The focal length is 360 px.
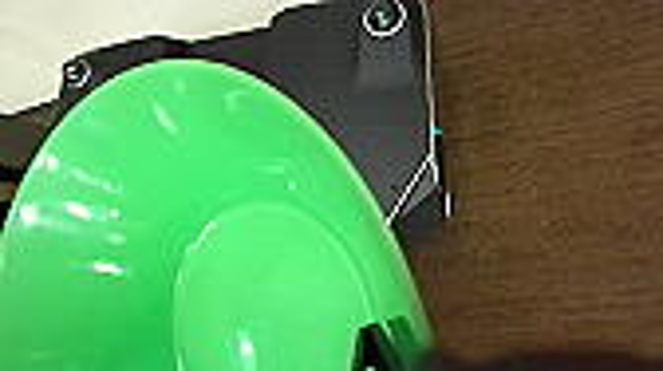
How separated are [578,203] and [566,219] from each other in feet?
0.111

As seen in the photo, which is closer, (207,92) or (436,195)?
(207,92)

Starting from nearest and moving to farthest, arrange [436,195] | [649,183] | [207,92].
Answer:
[207,92]
[436,195]
[649,183]

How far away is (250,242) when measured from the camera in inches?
7.25

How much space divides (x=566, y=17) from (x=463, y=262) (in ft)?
1.635

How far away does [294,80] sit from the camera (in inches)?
19.27

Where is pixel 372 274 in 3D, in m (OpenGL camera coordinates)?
(0.017, -0.035, -0.141)

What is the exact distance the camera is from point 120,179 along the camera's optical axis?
182mm

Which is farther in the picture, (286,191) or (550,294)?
(550,294)

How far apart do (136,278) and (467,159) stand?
2.029 feet

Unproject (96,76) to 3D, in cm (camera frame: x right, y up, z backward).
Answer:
(-40.1, 18.7, -61.1)

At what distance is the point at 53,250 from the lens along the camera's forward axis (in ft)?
0.577

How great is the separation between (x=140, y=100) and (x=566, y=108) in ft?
2.335

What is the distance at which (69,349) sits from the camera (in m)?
0.173

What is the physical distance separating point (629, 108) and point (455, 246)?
0.380m

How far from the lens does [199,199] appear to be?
190mm

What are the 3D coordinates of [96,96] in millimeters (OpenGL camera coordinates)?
(-110, 42, -167)

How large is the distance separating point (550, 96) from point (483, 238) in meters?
0.290

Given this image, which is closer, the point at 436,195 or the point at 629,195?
the point at 436,195

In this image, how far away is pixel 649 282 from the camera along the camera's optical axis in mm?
572

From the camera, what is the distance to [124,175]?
18.1 centimetres

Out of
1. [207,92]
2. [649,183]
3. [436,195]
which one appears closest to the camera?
[207,92]

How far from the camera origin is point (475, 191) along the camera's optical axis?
665 mm
